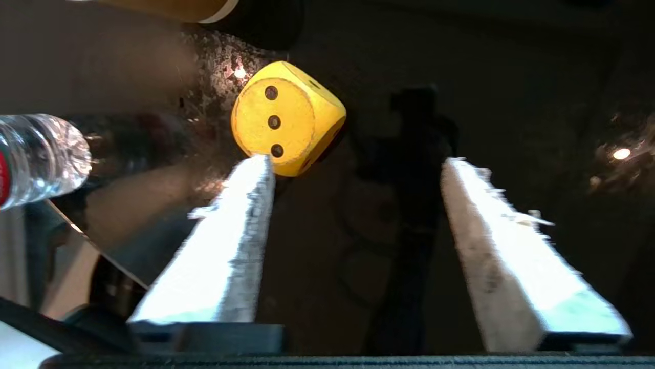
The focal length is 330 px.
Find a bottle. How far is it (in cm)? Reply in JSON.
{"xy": [44, 146], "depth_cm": 22.8}
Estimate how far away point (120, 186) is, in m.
0.282
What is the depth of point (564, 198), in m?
0.201
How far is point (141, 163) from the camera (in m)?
0.271
